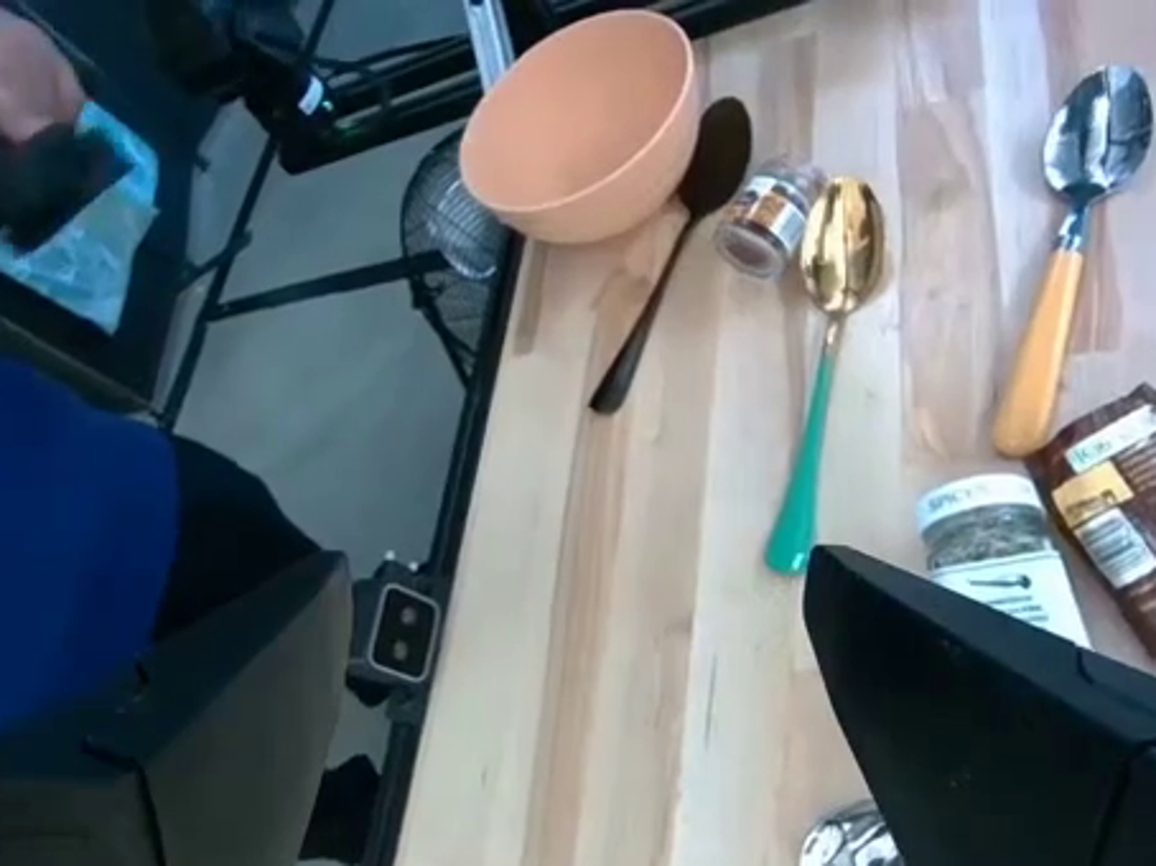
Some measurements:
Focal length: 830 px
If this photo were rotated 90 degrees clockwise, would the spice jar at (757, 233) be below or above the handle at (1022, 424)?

above

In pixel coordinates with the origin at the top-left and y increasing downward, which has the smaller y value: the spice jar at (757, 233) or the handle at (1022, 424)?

the spice jar

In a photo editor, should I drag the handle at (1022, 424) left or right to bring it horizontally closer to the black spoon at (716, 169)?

left

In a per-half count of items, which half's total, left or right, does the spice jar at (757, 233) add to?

right

